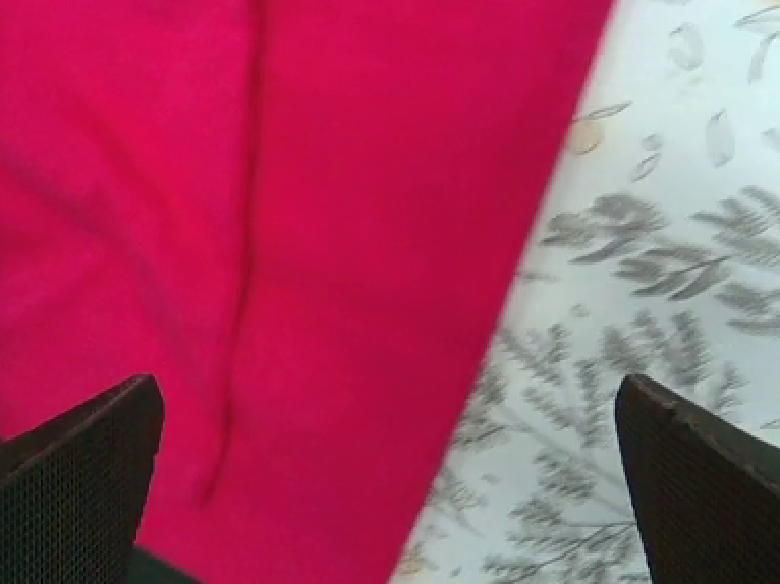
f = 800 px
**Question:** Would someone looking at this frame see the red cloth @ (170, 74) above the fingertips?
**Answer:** yes

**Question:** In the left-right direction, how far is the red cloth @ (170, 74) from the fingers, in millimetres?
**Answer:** left: 70 millimetres

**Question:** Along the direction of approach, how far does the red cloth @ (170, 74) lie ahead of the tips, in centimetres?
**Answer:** 13.4 centimetres

